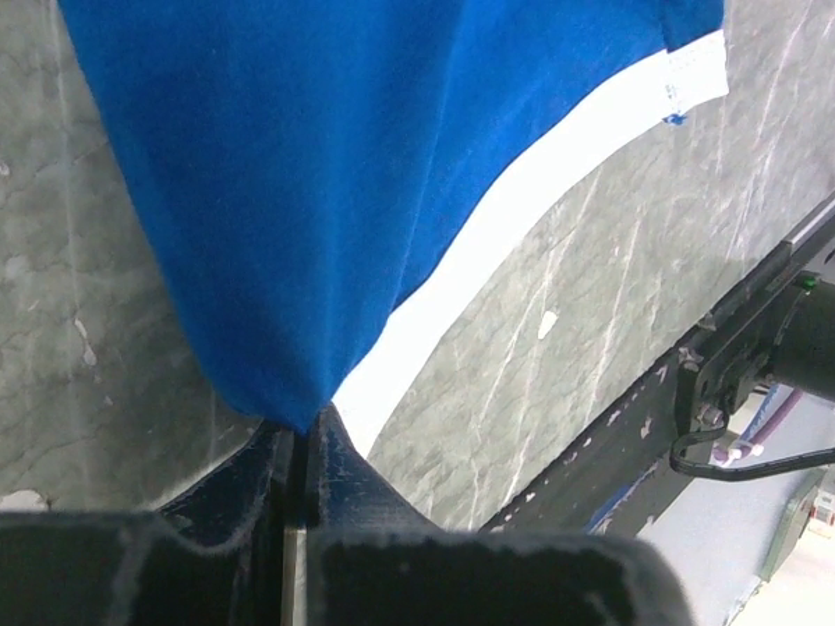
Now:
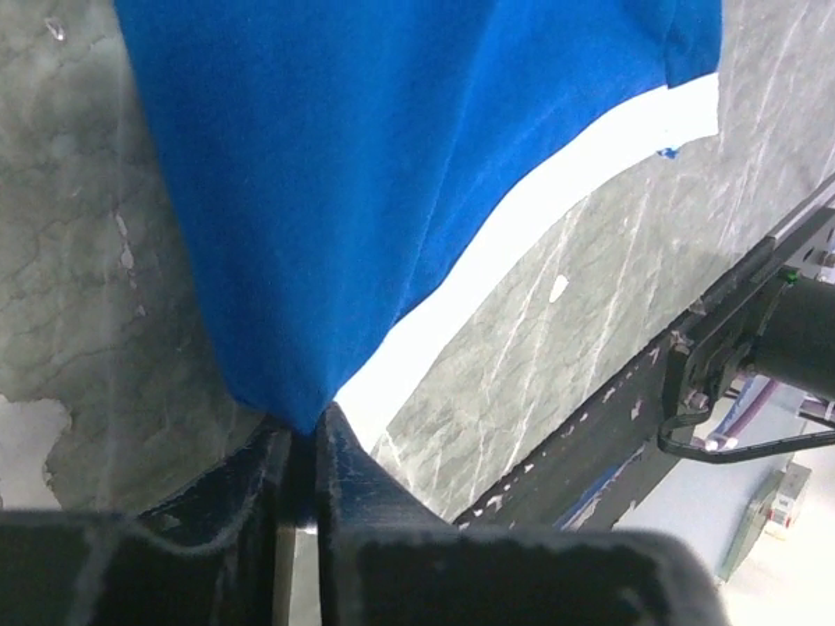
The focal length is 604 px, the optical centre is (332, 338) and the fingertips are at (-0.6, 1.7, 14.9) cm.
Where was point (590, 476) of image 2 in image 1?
[599, 497]
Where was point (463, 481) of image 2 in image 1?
[459, 517]
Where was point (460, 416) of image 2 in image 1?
[450, 457]
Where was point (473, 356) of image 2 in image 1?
[458, 399]
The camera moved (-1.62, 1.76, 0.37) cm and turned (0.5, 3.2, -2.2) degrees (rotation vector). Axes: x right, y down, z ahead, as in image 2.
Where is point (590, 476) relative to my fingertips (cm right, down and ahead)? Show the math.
In image 1: (599, 497)
Lens distortion: small
Without the rotation = (599, 497) rotated by (-0.5, -3.2, 2.2) degrees = (554, 508)
Shift in x = 554 - 590 = -36 px
Pixels from centre = 554 - 332 = 222 px
Depth = (focal length × move right - pixels from centre × move ahead) / shift = (604 × (-1.62) - 222 × 0.37) / (-36) = (-978.48 - 82.14) / (-36) = -1060.62 / (-36) = 29.5 cm
Right of the camera = (x - centre x) × depth / focal length = (590 - 332) × 29.5 / 604 = 12.6 cm
Down from the camera = (y - centre y) × depth / focal length = (476 - 338) × 29.5 / 604 = 6.7 cm
From the fingertips = (right, down, depth) - fingertips = (12.6, 6.7, 29.5) - (-0.6, 1.7, 14.9) = (13.2, 5.0, 14.6) cm
Between the fingers? no
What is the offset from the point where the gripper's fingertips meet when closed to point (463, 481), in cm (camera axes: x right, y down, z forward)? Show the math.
In image 1: (459, 517)
Lens distortion: small
Without the rotation = (459, 517) rotated by (-0.5, -3.2, 2.2) degrees = (417, 525)
Shift in x = 417 - 463 = -46 px
Pixels from centre = 417 - 332 = 85 px
Depth = (focal length × move right - pixels from centre × move ahead) / shift = (604 × (-1.62) - 85 × 0.37) / (-46) = (-978.48 - 31.45) / (-46) = -1009.93 / (-46) = 22.0 cm
Right of the camera = (x - centre x) × depth / focal length = (463 - 332) × 22.0 / 604 = 4.8 cm
Down from the camera = (y - centre y) × depth / focal length = (481 - 338) × 22.0 / 604 = 5.2 cm
From the fingertips = (right, down, depth) - fingertips = (4.8, 5.2, 22.0) - (-0.6, 1.7, 14.9) = (5.4, 3.5, 7.1) cm
Between the fingers? no
